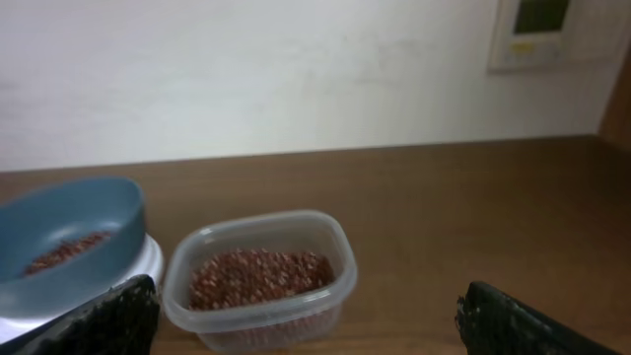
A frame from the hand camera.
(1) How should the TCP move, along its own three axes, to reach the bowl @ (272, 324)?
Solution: left by 3.0 centimetres, down by 12.6 centimetres, forward by 9.7 centimetres
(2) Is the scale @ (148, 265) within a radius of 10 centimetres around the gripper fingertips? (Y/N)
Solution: N
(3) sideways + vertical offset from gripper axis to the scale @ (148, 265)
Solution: left by 18.0 centimetres, down by 16.0 centimetres
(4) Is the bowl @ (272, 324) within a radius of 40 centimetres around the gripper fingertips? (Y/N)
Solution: Y
